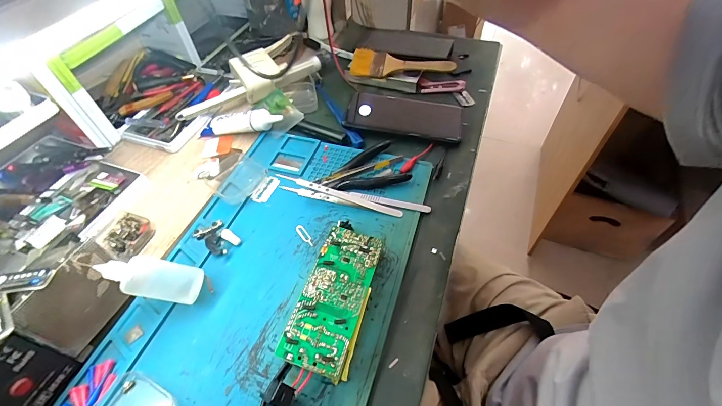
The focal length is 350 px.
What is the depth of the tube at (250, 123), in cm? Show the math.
Edge pixels: (209, 125), (283, 117)
Real size parallel to the image plane ~ 10.7 cm
Size in pixels = sqrt((283 - 209)**2 + (125 - 117)**2) = 74 px
Distance from the camera = focal length * real size / size in pixels = 350 * 10.7 / 74 = 50.6 cm
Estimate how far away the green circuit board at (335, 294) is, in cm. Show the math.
Edge pixels: (367, 235), (308, 371)
Real size parallel to the image plane ~ 14.1 cm
Size in pixels = sqrt((367 - 308)**2 + (371 - 235)**2) = 148 px
Distance from the camera = focal length * real size / size in pixels = 350 * 14.1 / 148 = 33.3 cm
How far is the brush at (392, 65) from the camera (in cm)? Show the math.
Edge pixels: (350, 63), (456, 68)
Real size parallel to the image plane ~ 16.9 cm
Size in pixels = sqrt((456 - 350)**2 + (68 - 63)**2) = 106 px
Distance from the camera = focal length * real size / size in pixels = 350 * 16.9 / 106 = 55.8 cm
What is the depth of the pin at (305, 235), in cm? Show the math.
Edge pixels: (297, 225), (312, 246)
Real size parallel to the image plane ~ 3.0 cm
Size in pixels = sqrt((312 - 297)**2 + (246 - 225)**2) = 26 px
Distance from the camera = focal length * real size / size in pixels = 350 * 3.0 / 26 = 40.4 cm
